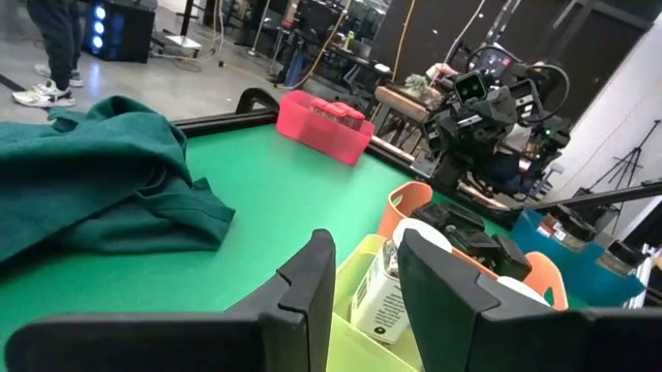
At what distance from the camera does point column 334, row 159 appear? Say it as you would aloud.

Sixty-three centimetres

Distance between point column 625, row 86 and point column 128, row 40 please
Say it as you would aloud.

Five hundred fifteen centimetres

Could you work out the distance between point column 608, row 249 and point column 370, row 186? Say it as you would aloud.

Forty-four centimetres

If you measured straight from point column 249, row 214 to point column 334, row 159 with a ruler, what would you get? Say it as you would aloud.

Twenty-eight centimetres

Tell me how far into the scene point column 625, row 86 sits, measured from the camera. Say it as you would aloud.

Three hundred seventy-one centimetres

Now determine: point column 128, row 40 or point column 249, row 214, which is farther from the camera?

Point column 128, row 40

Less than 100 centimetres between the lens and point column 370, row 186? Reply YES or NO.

YES

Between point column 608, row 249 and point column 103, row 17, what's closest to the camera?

Point column 608, row 249

